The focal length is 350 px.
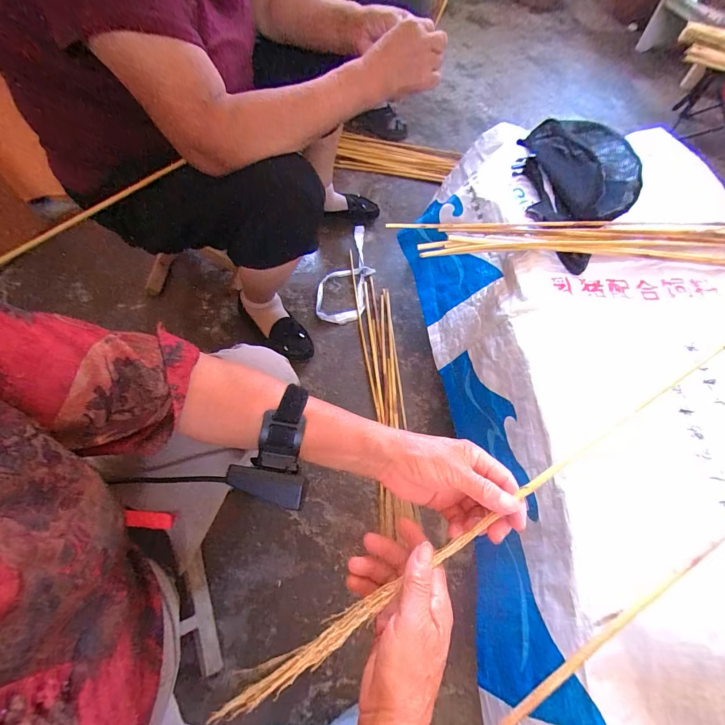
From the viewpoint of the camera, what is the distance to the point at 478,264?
26.17 inches

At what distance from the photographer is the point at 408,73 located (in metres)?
0.485

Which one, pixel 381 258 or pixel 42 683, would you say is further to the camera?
pixel 381 258

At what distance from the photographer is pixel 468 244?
57.6cm

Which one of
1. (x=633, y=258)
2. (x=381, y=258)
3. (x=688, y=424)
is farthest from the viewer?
(x=381, y=258)

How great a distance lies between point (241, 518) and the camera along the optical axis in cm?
65.0

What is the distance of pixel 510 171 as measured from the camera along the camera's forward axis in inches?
27.26

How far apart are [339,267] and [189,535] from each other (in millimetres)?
769

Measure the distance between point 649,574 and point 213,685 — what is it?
2.002 feet

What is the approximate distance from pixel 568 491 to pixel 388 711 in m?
0.307

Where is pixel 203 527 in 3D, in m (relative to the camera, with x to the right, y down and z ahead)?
(-0.180, 0.187, 0.402)

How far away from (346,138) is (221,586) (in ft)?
4.290

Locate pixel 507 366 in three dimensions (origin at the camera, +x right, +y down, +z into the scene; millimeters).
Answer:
(221, 6, 541)

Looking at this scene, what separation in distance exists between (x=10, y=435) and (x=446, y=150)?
1371 millimetres

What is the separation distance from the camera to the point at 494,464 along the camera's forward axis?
31.3 centimetres

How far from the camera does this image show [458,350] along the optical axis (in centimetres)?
65.3

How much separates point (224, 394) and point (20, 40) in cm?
56.2

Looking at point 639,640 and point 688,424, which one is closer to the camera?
point 639,640

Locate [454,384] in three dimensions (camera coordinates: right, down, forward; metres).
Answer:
(0.171, 0.042, 0.661)

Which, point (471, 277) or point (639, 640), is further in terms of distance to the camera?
point (471, 277)

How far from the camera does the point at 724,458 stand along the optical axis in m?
0.438

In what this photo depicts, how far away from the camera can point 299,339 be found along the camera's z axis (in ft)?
2.700

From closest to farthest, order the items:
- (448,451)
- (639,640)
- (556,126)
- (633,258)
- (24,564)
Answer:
(24,564), (448,451), (639,640), (633,258), (556,126)
